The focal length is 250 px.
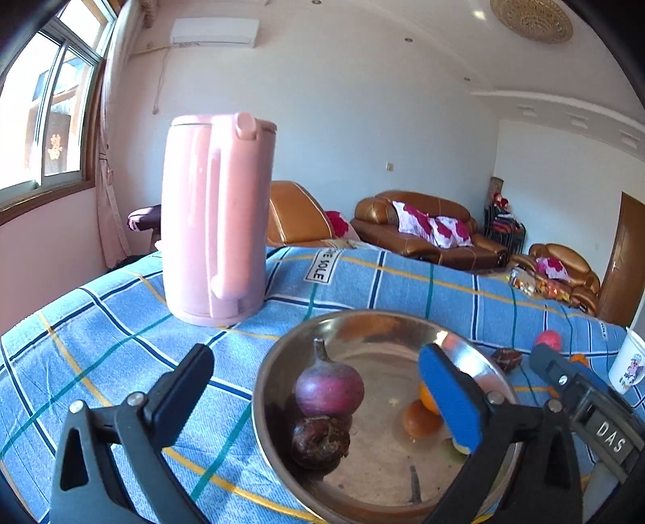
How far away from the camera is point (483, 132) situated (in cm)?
293.2

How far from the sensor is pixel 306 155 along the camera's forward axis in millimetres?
2222

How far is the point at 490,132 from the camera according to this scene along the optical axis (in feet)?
9.76

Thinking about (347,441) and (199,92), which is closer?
(347,441)

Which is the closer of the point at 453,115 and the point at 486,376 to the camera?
the point at 486,376

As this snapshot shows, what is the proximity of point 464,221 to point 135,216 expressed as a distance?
3791 mm

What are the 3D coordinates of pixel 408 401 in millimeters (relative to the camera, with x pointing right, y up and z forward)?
(87, -117, 197)

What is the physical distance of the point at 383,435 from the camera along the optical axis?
0.16 m

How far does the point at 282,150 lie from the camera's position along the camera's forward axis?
2116 mm

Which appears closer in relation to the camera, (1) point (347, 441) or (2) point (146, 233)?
(1) point (347, 441)

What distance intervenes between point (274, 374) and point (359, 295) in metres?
0.17

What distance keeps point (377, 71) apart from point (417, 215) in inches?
69.53

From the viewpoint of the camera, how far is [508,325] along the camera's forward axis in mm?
282

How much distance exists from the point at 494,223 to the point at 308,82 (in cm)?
331.2

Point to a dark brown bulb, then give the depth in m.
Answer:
[320, 441], 0.131 m

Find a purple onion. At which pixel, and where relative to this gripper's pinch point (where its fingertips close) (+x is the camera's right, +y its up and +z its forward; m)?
[329,389], offset (0.010, -0.043, 0.025)

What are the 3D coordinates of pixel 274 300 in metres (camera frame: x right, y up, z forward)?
(-0.054, -0.033, 0.324)

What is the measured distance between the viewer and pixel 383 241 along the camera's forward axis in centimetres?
216.2

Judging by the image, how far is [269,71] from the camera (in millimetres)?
1701
